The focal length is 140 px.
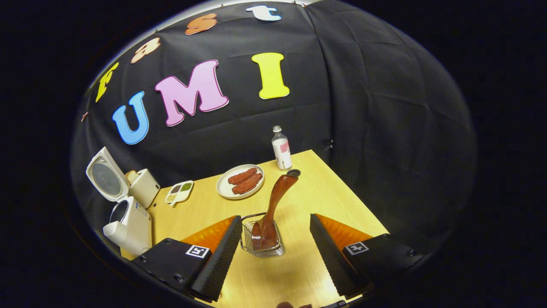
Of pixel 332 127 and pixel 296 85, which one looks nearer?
pixel 296 85

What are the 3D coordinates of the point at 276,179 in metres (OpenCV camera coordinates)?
(0.010, 0.093, 0.489)

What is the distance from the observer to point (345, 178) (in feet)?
2.690

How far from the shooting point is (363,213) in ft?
0.878

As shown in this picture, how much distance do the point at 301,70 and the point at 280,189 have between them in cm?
70.5

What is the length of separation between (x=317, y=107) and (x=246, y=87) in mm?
401

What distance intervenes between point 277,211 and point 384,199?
0.683 metres

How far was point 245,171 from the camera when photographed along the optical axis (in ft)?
1.839

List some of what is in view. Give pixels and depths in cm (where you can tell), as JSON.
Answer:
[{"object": "rice cooker", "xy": [130, 226]}, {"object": "small divided dish", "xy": [179, 191], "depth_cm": 51.7}, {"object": "wire chopstick holder", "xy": [261, 250]}, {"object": "white box-shaped appliance", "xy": [144, 187]}, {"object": "table", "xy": [324, 192], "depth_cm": 37.5}, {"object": "small bottle", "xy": [281, 149], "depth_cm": 48.0}]

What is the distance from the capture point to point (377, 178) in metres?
0.599

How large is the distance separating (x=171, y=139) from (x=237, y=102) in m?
0.415

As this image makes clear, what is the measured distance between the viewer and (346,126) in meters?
0.692

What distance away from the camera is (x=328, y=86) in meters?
0.651

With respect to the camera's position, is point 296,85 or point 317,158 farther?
point 296,85

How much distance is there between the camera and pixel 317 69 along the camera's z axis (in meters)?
0.594

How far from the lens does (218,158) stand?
0.682 metres

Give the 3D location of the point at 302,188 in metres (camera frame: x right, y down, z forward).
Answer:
(0.092, 0.111, 0.418)

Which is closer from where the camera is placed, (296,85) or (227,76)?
(227,76)
